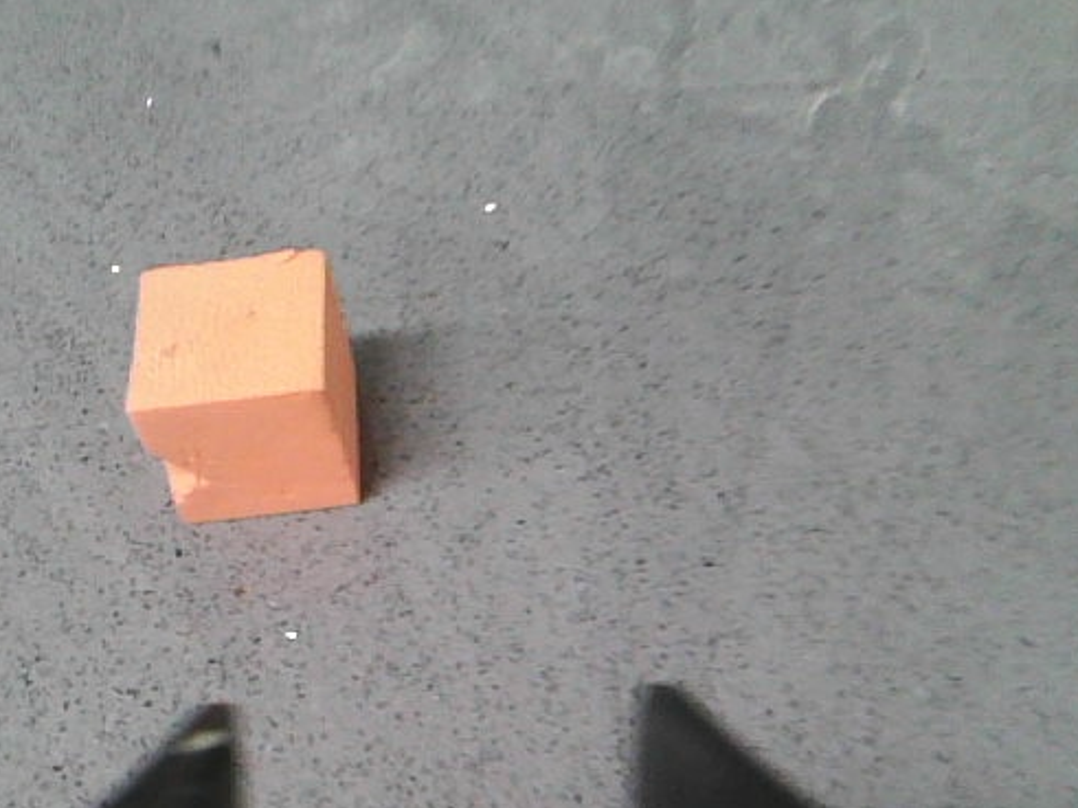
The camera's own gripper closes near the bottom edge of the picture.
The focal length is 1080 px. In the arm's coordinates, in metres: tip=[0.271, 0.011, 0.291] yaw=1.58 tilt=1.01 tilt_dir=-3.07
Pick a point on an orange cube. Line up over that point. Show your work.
Orange cube: at (244, 385)
Where the gripper would land: below the picture
Offset right in the picture ≈ -0.070 m
Offset up in the picture ≈ 0.168 m
Picture right, in the arm's axes = (cos(yaw), sin(yaw)) = (cos(1.58), sin(1.58)) = (-0.009, 1.000)
Picture up, in the arm's axes = (-sin(yaw), cos(yaw)) = (-1.000, -0.009)
Move = offset right · picture right + offset up · picture up = -0.070 · (-0.009, 1.000) + 0.168 · (-1.000, -0.009) = (-0.167, -0.072) m
Target = tip + move = (0.271, 0.011) + (-0.167, -0.072) = (0.104, -0.061) m
Distance to move = √((-0.167)² + (-0.072)²) = 0.182 m
Lined up before the move (within 0.02 m)? 0.182 ≥ 0.02, so no
